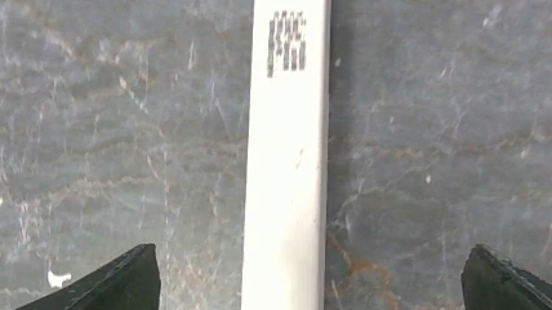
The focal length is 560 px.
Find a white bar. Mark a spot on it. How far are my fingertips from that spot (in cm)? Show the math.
Where the fingertips would meet: pixel (311, 254), depth ~ 15.0 cm
White bar: pixel (286, 115), depth ~ 21.3 cm
Forward = object depth - fingertip depth = 21.3 - 15.0 = 6.3 cm
Right of the fingertips ~ -1.0 cm
Down from the fingertips ~ -4.6 cm
Straight-line distance = sqrt(forward**2 + right**2 + down**2) = sqrt(6.3**2 + (-1.0)**2 + (-4.6)**2) = 7.9 cm
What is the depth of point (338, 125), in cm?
23.6
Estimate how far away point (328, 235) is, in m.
0.23
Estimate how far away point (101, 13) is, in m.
0.26
